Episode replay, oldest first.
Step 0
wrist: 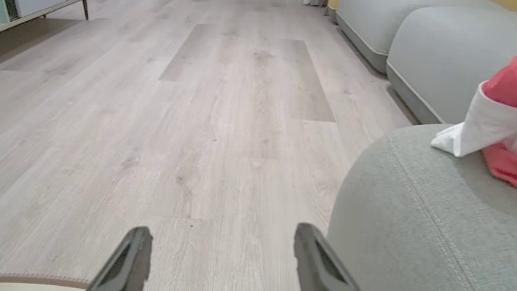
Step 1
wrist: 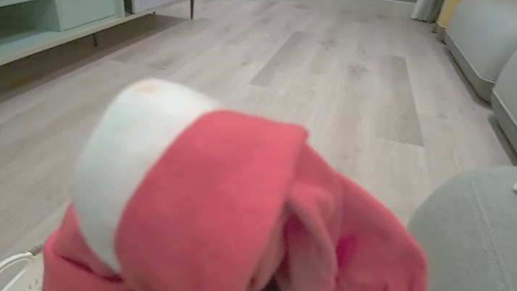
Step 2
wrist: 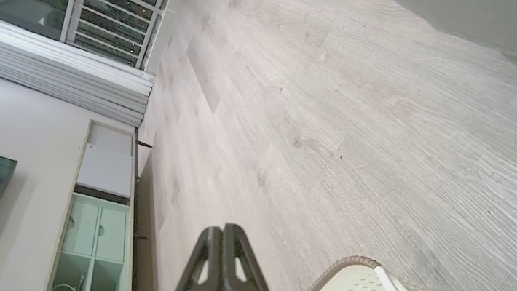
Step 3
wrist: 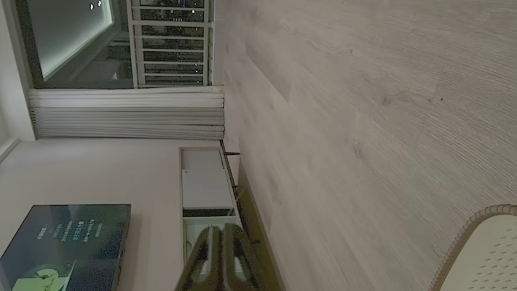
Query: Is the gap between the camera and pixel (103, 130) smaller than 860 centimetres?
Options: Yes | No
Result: Yes
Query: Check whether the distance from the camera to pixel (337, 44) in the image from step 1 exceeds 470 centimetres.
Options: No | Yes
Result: No
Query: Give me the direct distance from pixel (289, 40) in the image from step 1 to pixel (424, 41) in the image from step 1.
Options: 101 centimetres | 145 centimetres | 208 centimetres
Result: 101 centimetres
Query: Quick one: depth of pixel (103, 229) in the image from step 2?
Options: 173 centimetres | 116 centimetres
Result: 173 centimetres
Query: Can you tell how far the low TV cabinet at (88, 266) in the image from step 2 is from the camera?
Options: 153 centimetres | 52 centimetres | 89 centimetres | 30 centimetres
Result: 153 centimetres
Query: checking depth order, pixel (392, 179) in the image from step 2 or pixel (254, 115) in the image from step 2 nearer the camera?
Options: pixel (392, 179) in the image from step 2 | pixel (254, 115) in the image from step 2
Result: pixel (392, 179) in the image from step 2
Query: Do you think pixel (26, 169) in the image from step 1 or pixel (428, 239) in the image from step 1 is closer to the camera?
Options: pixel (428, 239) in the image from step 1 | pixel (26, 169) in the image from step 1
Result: pixel (428, 239) in the image from step 1
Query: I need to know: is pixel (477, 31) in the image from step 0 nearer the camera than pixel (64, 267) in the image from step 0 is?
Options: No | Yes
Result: No
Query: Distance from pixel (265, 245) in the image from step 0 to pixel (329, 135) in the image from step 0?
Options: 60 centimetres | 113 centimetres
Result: 60 centimetres
